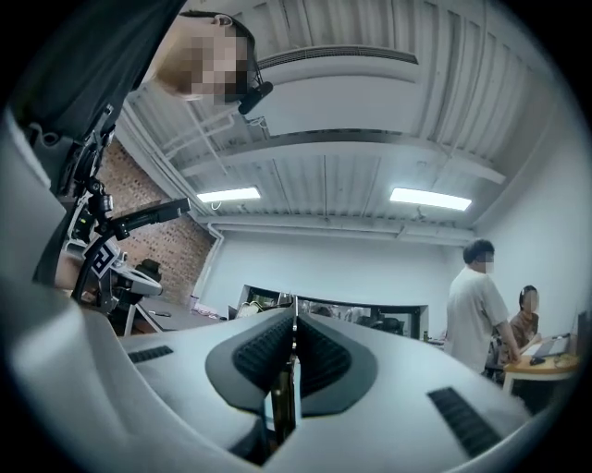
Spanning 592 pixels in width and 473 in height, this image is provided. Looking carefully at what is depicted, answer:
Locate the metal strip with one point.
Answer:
(293,343)

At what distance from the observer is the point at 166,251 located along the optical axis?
2507mm

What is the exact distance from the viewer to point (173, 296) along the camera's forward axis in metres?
2.61

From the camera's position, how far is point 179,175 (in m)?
2.23

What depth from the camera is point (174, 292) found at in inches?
104.02
